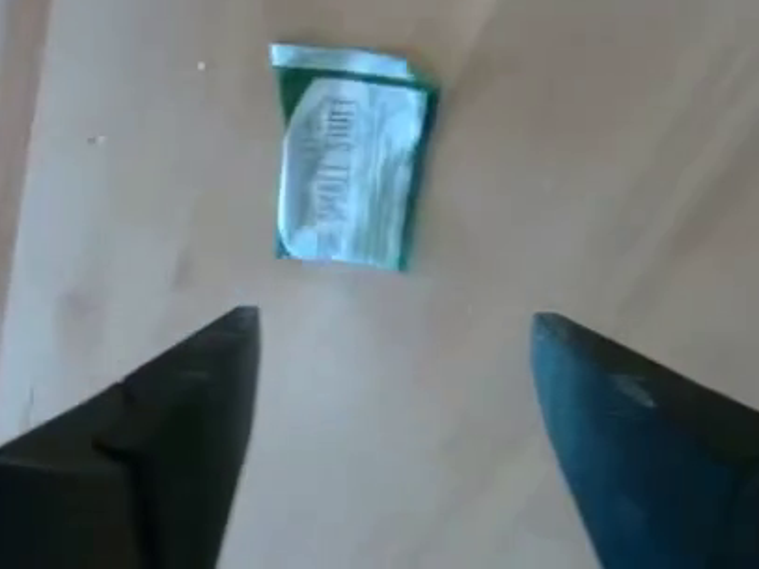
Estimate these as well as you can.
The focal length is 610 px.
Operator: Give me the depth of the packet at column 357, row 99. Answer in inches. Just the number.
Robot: 5.1
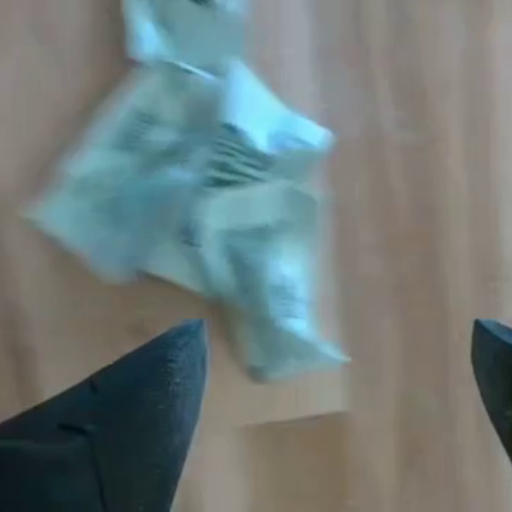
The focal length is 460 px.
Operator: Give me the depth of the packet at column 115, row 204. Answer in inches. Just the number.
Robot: 4.8
